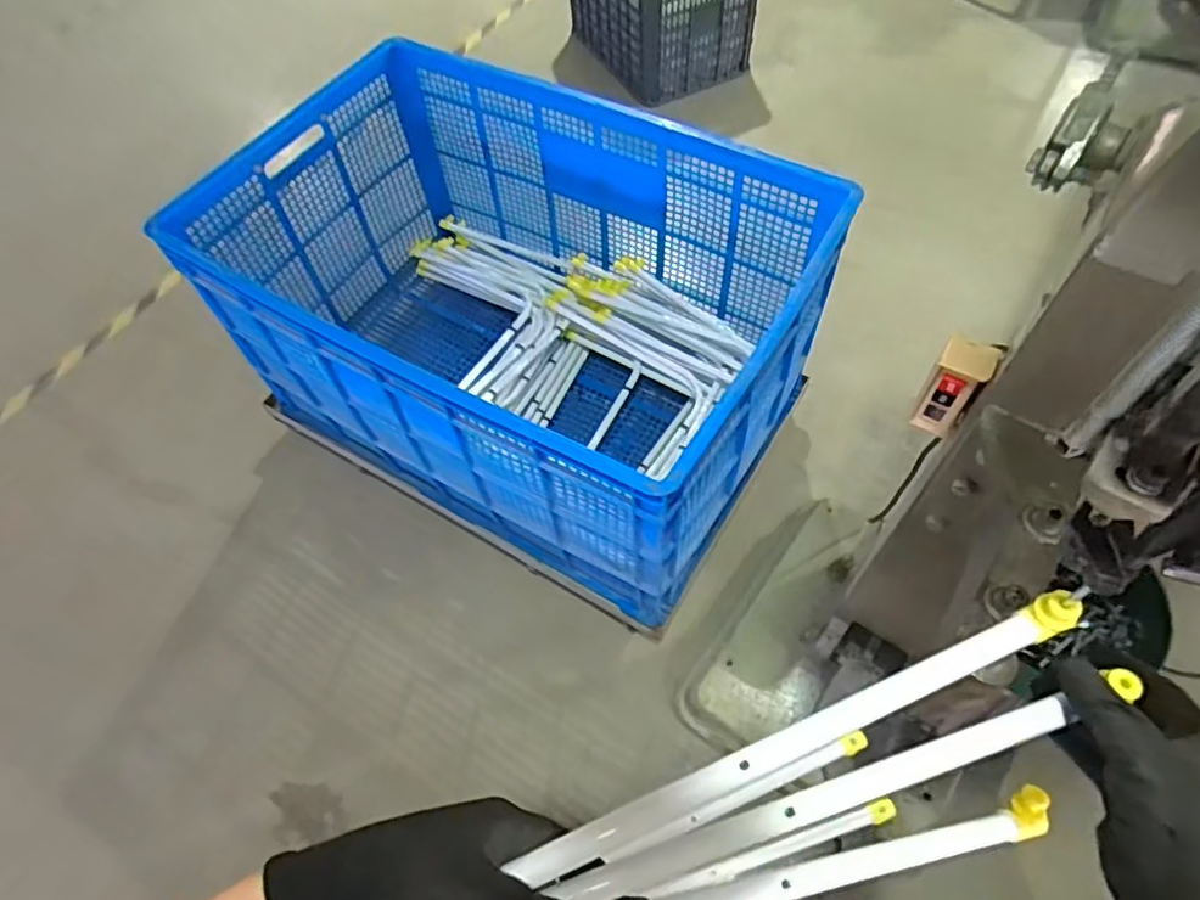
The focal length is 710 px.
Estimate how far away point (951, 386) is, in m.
0.706
